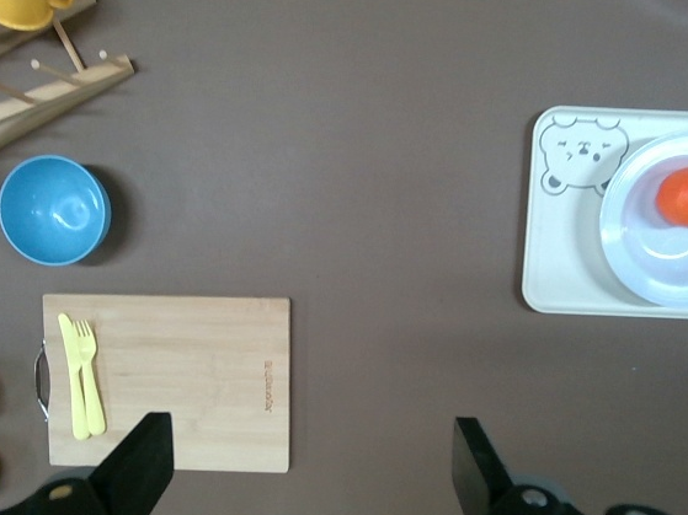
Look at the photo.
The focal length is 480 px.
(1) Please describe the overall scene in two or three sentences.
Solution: Several kitchen items are arranged on a plain grey-brown surface, viewed from above. On the left are part of a wooden rack with pegs, a blue bowl, and a wooden board holding a yellow knife and fork, while on the right a white tray carries a pale dish with an orange object in it. Two dark gripper fingers are visible at the bottom edge.
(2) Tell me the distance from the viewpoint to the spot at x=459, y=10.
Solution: 61.0 cm.
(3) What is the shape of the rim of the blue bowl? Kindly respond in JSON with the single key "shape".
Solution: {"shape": "round"}
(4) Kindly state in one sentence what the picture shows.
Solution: The picture shows a robotic gripper's view of a tabletop set with kitchenware, including a bowl, a wooden board with cutlery, and a tray holding a dish.
